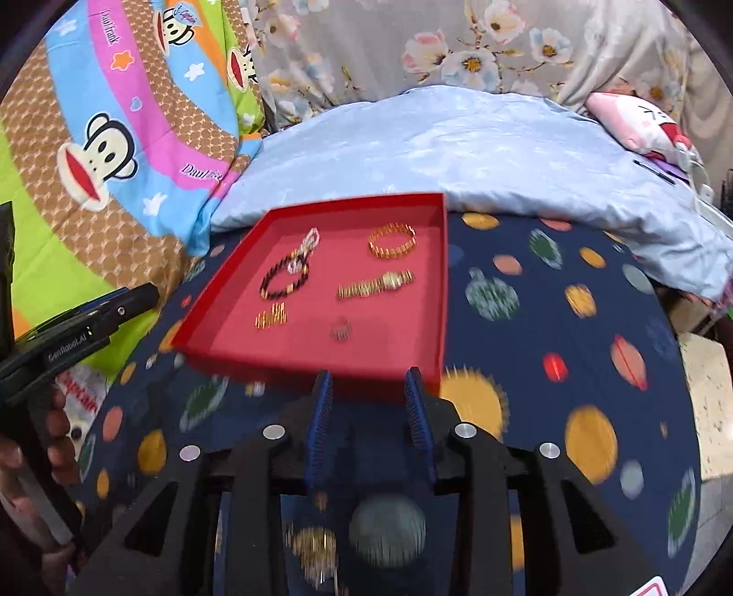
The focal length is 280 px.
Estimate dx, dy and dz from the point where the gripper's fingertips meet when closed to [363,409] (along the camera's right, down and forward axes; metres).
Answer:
(-0.004, 0.038, 0.072)

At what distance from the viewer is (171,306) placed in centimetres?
35.6

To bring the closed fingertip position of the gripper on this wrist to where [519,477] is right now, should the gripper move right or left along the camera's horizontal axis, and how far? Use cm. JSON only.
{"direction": "right", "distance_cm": 4.2}

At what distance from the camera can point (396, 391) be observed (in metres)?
0.178

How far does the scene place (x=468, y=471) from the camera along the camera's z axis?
0.202ft

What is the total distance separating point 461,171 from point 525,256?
180 mm

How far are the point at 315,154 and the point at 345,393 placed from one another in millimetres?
538

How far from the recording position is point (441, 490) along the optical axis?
6.4cm

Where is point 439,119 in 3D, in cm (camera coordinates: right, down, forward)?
(19.5, -52.1, 63.9)

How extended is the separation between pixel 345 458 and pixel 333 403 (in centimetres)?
4.5

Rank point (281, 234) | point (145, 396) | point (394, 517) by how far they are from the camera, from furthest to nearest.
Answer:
point (281, 234) > point (145, 396) > point (394, 517)

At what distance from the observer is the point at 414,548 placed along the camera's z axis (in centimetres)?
12.7

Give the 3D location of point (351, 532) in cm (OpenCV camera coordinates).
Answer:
(-1.1, 14.4, 14.1)

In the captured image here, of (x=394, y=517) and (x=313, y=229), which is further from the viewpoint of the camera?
(x=313, y=229)

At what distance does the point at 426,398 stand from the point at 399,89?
1.149m

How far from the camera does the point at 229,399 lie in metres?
0.227

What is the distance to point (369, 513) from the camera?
0.149 m

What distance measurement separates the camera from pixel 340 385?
0.187 metres

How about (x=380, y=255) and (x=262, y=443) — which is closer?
(x=262, y=443)

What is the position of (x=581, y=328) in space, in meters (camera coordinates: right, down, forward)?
(0.194, 0.017, 0.205)

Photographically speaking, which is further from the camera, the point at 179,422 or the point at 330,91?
the point at 330,91

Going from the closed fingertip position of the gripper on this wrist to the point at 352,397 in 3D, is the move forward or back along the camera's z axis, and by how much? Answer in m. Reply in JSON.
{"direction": "forward", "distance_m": 0.073}

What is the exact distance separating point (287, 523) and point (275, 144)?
91.1cm

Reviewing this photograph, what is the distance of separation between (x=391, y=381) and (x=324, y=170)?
1.406 ft

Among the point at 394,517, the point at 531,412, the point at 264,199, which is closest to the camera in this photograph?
the point at 394,517

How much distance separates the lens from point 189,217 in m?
0.409

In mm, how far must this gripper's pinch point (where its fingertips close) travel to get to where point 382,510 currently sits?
96
